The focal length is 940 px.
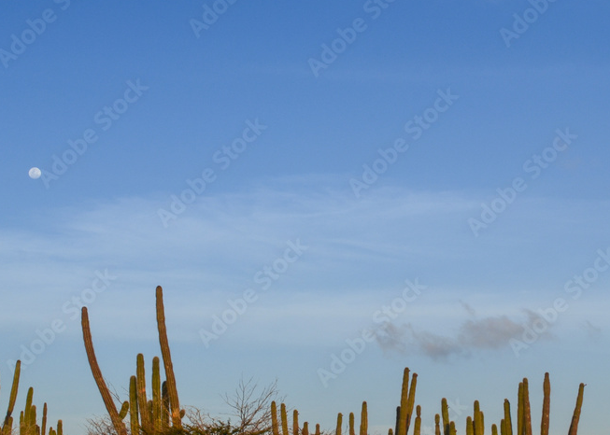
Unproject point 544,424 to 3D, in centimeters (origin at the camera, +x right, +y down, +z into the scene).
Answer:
(526, 455, 2087)

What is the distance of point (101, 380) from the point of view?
1966 centimetres

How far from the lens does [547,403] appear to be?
2100 centimetres

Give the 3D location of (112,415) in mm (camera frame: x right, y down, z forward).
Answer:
(-3850, 3974, 18912)

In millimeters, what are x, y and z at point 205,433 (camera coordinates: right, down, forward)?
(-1784, 3898, 17050)

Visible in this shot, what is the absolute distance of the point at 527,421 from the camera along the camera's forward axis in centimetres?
2060

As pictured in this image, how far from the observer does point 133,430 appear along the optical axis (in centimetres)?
1807

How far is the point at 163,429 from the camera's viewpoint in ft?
57.1

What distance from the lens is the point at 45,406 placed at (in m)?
24.2

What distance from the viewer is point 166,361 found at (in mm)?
18907

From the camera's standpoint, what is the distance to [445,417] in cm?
2087

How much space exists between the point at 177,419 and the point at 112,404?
179 cm

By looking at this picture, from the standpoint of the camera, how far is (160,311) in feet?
63.4
